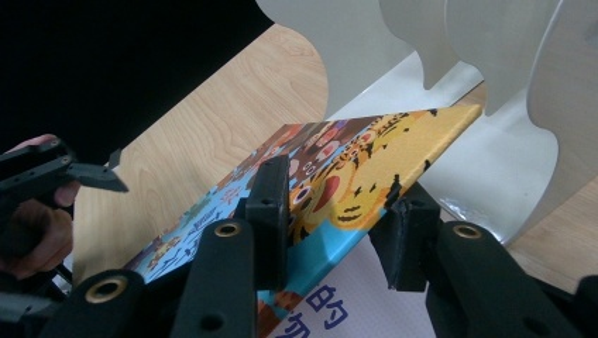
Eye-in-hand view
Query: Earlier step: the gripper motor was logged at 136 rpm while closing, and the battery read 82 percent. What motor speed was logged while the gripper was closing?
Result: The motor speed was logged at 136 rpm.
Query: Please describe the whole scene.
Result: A black gripper is holding a colourful picture book with cartoon animals on it above a light wood surface. Curvy-edged white dividers stand at the upper right, and a hand with another black gripper shows at the left. The upper left corner is very dark.
Query: Distance of the spot at (37, 16) from the lens? Round it.
Result: 69 cm
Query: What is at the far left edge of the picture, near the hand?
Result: Part of another black gripper
Query: camera to the point @ (339, 302) distance pls
Round it.
Result: 20 cm
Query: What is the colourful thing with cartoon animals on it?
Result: A children's picture book
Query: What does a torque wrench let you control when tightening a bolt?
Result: How much turning force is applied
